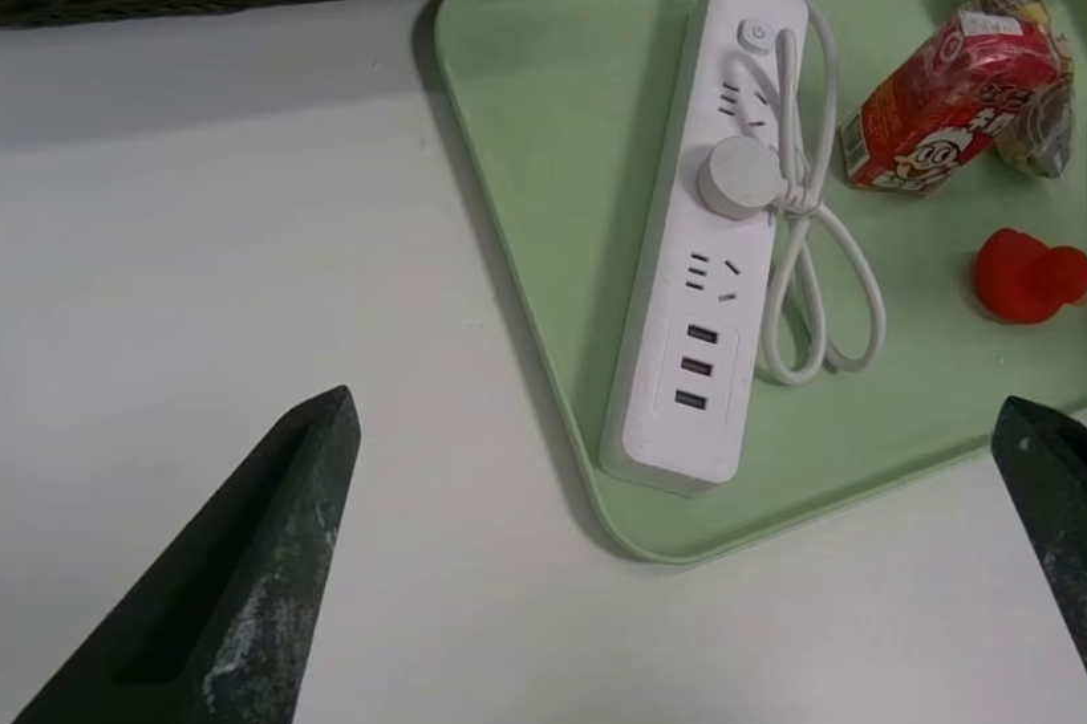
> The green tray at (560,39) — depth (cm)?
38.4 cm
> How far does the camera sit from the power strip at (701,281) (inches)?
13.4 in
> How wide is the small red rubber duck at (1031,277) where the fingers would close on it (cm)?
5.1 cm
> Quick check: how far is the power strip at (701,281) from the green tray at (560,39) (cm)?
13.8 cm
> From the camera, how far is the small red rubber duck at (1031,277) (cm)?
40.2 cm
